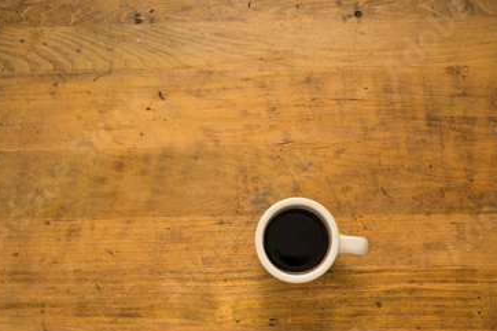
[INFO] line length the white ceramic mug at (331, 236) to point (435, 271): 6 inches
[INFO] the coffee cup at (301, 241) depth (from camera): 21 inches
[INFO] estimated depth of the black coffee at (295, 241): 21 inches
[INFO] the white ceramic mug at (331, 236) z-depth: 20 inches
